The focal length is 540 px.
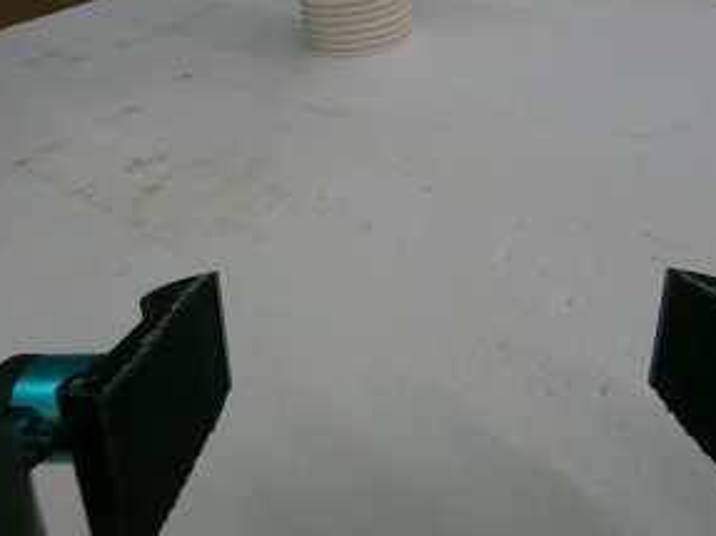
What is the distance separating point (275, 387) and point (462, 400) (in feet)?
0.17

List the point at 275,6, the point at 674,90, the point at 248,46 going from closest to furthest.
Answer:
the point at 674,90, the point at 248,46, the point at 275,6

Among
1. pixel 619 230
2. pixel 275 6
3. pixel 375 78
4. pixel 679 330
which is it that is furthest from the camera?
pixel 275 6

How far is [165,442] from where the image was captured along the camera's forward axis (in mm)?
75

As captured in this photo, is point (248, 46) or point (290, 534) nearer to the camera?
point (290, 534)

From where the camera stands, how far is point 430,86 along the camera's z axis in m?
0.29

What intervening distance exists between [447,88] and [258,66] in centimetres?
13.2

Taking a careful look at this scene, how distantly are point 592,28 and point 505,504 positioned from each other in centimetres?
30.9

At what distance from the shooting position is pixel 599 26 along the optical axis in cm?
32.8

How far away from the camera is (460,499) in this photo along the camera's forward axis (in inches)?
4.81

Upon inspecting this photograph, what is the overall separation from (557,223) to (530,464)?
0.317 ft

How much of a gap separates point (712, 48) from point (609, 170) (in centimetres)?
13.5

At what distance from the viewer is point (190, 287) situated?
0.09 metres

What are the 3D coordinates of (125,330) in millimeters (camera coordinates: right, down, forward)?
(-76, 21, 181)

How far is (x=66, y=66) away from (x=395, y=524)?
423 millimetres

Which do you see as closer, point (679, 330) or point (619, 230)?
point (679, 330)

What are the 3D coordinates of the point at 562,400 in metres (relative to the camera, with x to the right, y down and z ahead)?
(0.053, 0.034, 0.138)

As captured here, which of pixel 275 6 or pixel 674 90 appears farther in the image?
pixel 275 6

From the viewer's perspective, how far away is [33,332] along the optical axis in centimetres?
18.7

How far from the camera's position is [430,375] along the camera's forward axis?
15.0 centimetres

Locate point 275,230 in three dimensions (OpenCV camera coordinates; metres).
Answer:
(-0.032, -0.014, 0.212)

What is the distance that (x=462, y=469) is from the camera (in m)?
0.13

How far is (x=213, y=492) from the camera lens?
13.3cm
